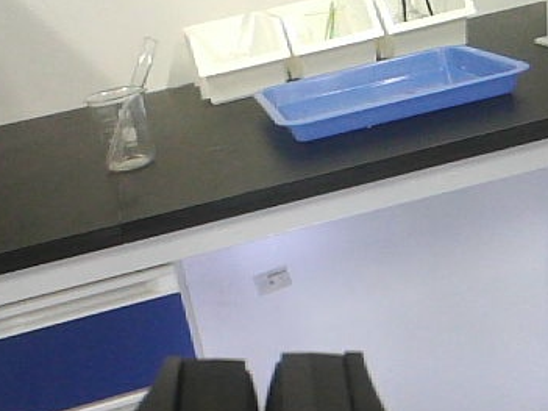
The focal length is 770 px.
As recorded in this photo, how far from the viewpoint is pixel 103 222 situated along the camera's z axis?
0.820m

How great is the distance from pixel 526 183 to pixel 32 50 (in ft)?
3.053

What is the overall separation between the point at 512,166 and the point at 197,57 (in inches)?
22.78

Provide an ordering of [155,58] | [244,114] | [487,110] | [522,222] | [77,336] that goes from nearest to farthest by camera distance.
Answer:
1. [77,336]
2. [487,110]
3. [244,114]
4. [522,222]
5. [155,58]

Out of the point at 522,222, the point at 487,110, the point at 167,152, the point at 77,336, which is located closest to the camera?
the point at 77,336

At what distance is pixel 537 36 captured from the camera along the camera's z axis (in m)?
1.258

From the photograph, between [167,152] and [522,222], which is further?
[522,222]

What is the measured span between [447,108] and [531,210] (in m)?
0.425

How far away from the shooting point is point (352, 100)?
1122 millimetres

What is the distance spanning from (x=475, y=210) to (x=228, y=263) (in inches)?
16.65

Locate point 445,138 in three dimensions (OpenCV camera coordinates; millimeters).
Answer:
(193, -75, 866)

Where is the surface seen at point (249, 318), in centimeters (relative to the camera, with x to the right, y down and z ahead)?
(-4.2, 18.9, 127.6)

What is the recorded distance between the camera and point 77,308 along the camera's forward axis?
0.848 metres

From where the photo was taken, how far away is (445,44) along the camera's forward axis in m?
1.293

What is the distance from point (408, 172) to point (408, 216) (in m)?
0.432

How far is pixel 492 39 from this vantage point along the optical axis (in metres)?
1.313

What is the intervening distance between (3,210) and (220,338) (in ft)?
1.559

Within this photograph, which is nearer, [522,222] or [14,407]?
[14,407]

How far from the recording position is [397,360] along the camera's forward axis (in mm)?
1348

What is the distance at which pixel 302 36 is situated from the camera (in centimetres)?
143.8

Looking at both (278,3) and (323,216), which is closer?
(323,216)

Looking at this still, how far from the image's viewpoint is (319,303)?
129.0 cm

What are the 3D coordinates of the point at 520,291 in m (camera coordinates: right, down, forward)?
(0.431, 0.151, 1.348)
